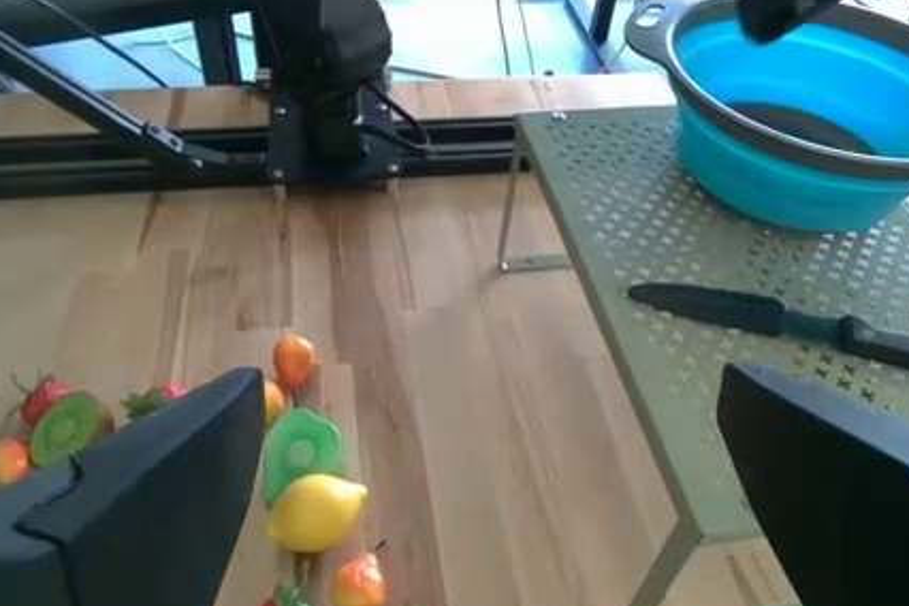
**Putting the red fruit at (x=50, y=389) and the lemon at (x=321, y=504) in a lunchbox without changing their sideways order in the image, on which side does the lemon end up: left or right?**
right

**Suppose a tracker confused the two and placed the red fruit at (x=50, y=389) at the lemon's location. In the image, is its error toward the left or right?**
right

**If this photo were flipped upside down, would the red fruit at (x=50, y=389) appear above the lemon?**
no

**From the wrist camera's view, which side of the kiwi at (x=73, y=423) faces away from the gripper: left or right?**
left

